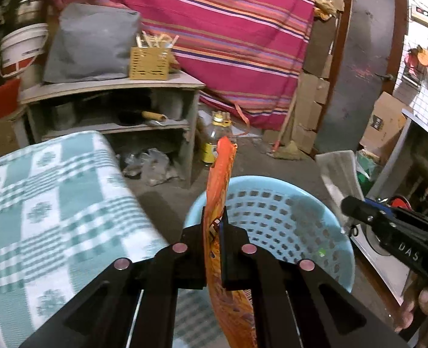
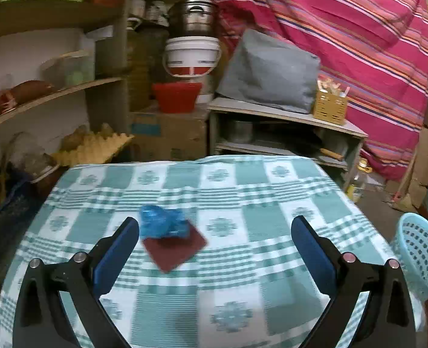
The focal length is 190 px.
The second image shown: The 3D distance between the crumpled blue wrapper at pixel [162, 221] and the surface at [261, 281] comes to 6.0 inches.
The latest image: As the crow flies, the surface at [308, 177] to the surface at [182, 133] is 19.4 inches.
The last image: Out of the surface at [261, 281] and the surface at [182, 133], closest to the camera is the surface at [261, 281].
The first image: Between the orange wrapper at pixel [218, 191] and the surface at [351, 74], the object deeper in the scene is the surface at [351, 74].
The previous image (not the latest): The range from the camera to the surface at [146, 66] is 22.8 inches.
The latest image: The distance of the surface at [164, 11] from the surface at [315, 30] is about 35.6 inches.
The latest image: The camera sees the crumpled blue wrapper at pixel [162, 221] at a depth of 8.2 inches.
